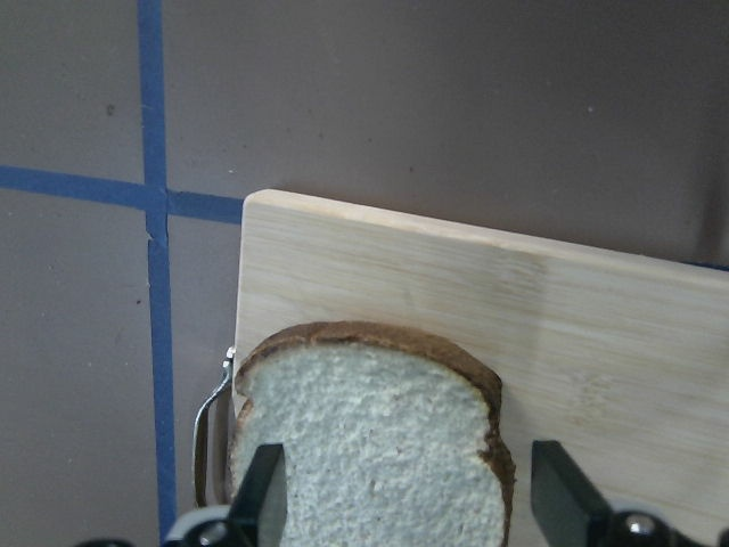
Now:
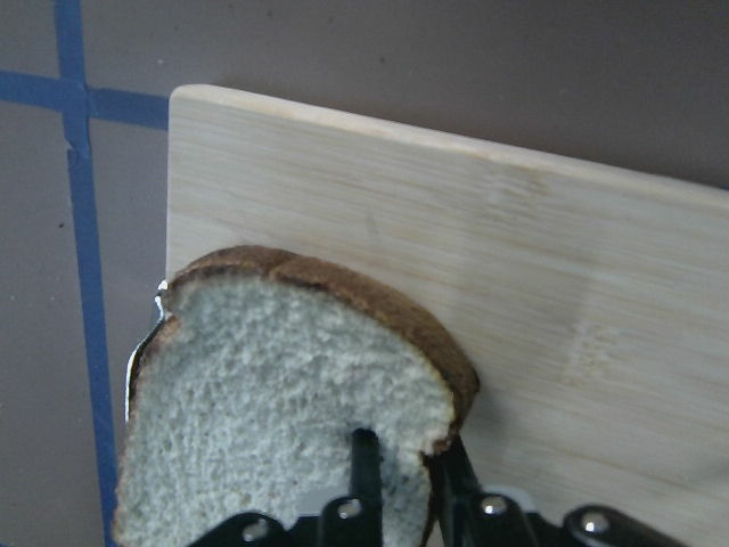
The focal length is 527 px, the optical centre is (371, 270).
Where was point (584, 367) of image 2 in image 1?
[586, 408]
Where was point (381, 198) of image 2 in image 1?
[415, 278]
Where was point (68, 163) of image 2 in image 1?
[148, 251]
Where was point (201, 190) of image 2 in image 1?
[267, 274]
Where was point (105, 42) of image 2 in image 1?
[185, 156]
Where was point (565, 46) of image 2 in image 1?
[554, 159]
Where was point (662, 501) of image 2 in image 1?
hidden
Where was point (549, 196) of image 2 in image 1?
[549, 274]
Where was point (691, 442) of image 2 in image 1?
[677, 467]
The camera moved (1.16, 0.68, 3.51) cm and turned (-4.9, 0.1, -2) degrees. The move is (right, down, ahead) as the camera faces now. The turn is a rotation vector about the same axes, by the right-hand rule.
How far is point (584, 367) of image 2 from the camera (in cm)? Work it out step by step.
In image 1: (586, 408)
Lens distortion: small
Without the rotation = (586, 408) rotated by (4.9, -0.1, 2) degrees = (577, 368)
Parallax in x = 577 - 584 = -7 px, too small to triangulate
Estimated depth ~ 13.4 cm
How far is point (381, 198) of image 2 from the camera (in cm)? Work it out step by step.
In image 1: (415, 278)
Lens distortion: small
Without the rotation = (415, 278) rotated by (4.9, -0.1, 2) degrees = (415, 234)
Parallax in y = 234 - 198 = 36 px
Pixels from centre = 234 - 270 = -36 px
Depth = (focal length * move down - pixels from centre * move ahead) / parallax = (527 * 0.68 - (-36) * 3.51) / 36 = (358.36 - (-126.36)) / 36 = 484.72 / 36 = 13.5 cm
